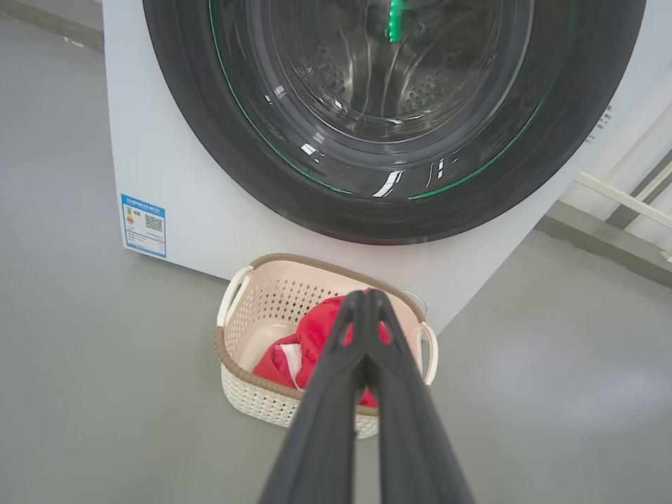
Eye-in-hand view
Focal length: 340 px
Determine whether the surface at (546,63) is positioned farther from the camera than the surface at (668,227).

No

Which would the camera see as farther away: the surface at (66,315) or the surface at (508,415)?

The surface at (508,415)

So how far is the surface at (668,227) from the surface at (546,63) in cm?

146.2 cm

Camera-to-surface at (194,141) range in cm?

48.2 cm

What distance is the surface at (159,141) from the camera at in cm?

48.7 cm

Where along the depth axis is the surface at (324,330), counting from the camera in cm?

51.2 cm

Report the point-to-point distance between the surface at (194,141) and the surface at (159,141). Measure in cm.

5.0 cm

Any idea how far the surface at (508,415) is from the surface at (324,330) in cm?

45.5 cm

